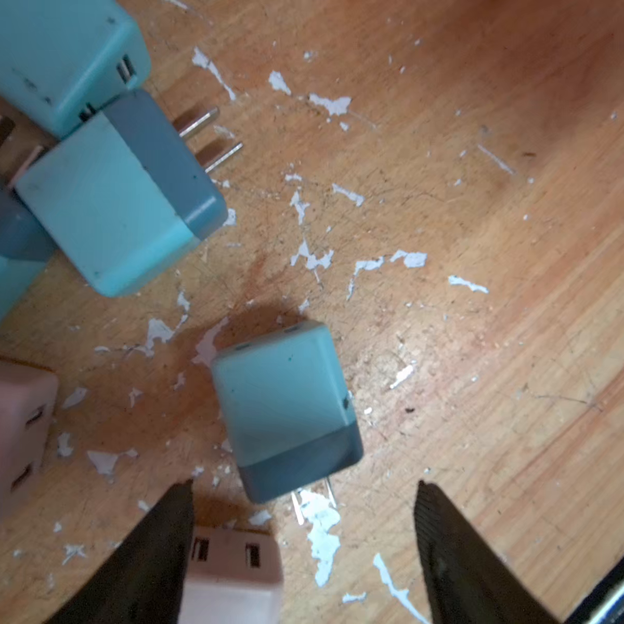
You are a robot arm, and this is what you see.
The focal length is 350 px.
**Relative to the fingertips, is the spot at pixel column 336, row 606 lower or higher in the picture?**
Lower

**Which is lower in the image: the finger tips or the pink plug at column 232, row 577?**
The pink plug at column 232, row 577

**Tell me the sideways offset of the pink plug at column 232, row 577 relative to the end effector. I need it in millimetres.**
Left: 22 mm

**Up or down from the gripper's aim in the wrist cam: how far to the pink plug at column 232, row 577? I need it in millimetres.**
Down: 35 mm

